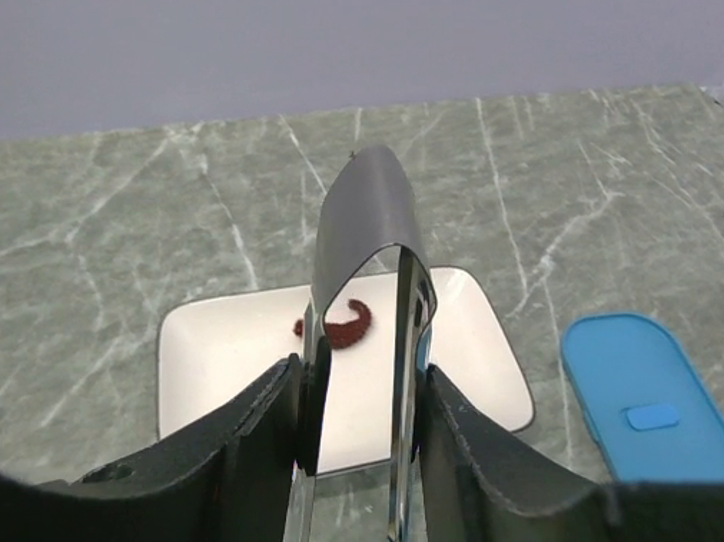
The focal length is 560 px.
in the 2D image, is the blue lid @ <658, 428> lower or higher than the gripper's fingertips The blue lid @ <658, 428> is lower in the 2D image.
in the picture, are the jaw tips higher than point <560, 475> Yes.
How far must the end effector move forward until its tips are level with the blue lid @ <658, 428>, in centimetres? Around 11.5 cm forward.
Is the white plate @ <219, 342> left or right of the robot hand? Left, no doubt.
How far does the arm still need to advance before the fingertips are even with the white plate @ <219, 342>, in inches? 6.4 in from the fingertips.
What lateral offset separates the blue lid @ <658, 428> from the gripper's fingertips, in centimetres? Something like 21.1 cm to the right.
